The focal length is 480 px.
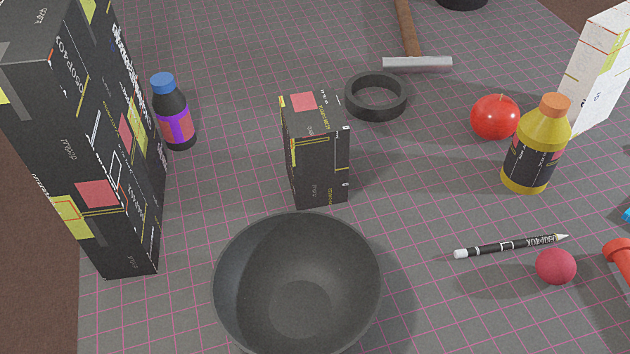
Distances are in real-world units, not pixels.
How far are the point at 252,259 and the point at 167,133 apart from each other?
0.241 metres

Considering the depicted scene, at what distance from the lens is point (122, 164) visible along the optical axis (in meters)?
0.476

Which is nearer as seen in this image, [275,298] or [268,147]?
[275,298]

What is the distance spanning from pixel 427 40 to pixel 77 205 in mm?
641

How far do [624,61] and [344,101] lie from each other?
0.372 metres

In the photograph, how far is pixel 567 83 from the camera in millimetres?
629

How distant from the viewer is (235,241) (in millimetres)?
503

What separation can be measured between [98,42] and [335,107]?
24.8 centimetres

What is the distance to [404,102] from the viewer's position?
0.713 m

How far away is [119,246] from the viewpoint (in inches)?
19.81

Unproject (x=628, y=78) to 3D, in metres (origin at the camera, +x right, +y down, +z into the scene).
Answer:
(0.420, -0.132, 0.650)

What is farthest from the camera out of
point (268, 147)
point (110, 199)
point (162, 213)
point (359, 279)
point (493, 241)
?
point (268, 147)

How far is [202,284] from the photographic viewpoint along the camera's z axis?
0.539 metres

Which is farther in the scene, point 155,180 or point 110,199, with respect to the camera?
point 155,180

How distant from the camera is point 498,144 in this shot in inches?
26.57

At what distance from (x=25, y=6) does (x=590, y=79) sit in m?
0.610

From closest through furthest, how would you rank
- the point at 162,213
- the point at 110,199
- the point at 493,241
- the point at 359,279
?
the point at 110,199 → the point at 359,279 → the point at 493,241 → the point at 162,213

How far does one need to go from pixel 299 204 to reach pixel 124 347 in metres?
0.246

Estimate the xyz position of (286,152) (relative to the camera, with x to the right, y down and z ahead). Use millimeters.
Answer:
(-35, -31, 596)

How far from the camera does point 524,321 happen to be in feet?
1.639

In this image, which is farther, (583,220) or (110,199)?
(583,220)

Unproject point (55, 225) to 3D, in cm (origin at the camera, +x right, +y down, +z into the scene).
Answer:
(-92.2, 17.3, 172.0)

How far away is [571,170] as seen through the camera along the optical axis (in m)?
0.638
